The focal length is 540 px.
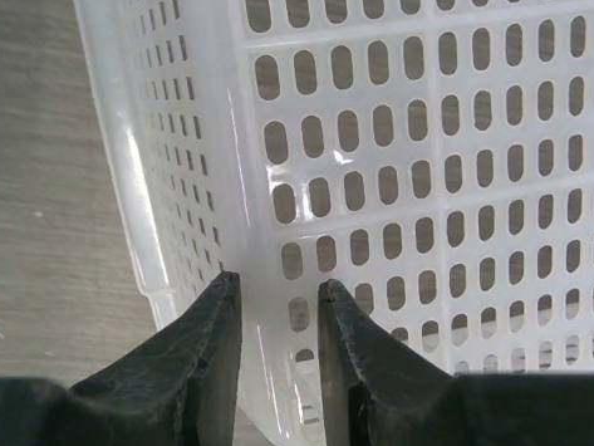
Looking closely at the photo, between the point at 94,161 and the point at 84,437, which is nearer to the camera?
the point at 84,437

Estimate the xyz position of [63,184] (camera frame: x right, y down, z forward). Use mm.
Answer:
(-97, -16, 223)

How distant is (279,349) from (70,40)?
148mm

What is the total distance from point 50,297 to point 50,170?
0.183 feet

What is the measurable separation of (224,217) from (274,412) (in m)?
0.058

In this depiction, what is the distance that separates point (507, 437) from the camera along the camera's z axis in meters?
0.032

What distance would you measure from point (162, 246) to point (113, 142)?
4.7 centimetres

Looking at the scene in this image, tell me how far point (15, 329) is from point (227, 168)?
15.6 centimetres

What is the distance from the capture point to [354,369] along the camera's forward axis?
0.084 meters

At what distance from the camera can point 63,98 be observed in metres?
0.215

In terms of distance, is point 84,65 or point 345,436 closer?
point 345,436

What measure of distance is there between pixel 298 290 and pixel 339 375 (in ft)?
0.195

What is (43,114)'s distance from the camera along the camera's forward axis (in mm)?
215

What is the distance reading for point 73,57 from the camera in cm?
21.2

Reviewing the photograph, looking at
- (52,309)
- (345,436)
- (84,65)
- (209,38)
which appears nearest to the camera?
(345,436)

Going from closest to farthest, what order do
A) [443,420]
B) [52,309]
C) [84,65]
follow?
[443,420] < [84,65] < [52,309]

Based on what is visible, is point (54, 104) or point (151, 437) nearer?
point (151, 437)

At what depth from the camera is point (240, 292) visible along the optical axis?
0.463 ft

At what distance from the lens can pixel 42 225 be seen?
22.6 cm

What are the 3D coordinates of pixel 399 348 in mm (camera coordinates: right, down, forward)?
(18, 22, 94)

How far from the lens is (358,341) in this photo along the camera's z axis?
97 millimetres

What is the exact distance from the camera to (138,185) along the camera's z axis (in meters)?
0.226

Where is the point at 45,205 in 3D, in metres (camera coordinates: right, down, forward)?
(-0.104, -0.007, 0.224)
